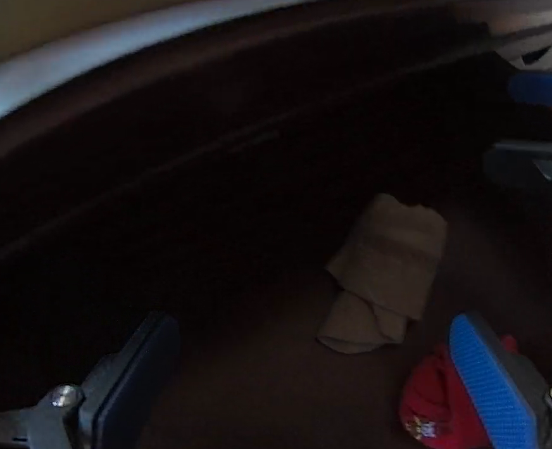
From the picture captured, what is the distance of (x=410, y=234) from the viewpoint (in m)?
0.206

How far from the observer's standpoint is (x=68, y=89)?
9.6 cm

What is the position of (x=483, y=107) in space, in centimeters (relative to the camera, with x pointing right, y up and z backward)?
(15.5, 8.8, -25.3)

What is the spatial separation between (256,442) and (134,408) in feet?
0.414

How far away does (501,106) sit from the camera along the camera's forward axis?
238 millimetres

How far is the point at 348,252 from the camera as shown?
214mm

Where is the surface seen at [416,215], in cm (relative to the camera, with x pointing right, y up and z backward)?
(8.0, 0.5, -21.0)

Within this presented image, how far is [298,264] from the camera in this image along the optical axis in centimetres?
23.3

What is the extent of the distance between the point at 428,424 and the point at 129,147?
19.5 centimetres

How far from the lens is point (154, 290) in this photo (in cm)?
22.3

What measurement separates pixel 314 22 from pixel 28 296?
0.756 ft

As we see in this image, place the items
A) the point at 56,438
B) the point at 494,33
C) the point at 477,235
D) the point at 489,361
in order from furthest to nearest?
the point at 477,235 → the point at 494,33 → the point at 489,361 → the point at 56,438

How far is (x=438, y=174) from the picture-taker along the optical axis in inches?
10.52

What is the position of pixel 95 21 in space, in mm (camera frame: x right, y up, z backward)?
(-65, 70, -112)

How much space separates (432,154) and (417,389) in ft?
0.575

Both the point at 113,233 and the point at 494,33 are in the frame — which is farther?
the point at 113,233

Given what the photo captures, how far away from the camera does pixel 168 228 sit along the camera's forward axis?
24.4cm

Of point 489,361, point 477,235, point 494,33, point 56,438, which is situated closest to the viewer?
point 56,438

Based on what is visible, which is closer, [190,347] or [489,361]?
[489,361]

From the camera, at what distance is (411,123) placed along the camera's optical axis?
292 millimetres

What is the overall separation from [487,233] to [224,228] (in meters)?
0.181

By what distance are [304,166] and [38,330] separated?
211 mm

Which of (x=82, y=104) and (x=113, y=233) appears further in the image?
(x=113, y=233)
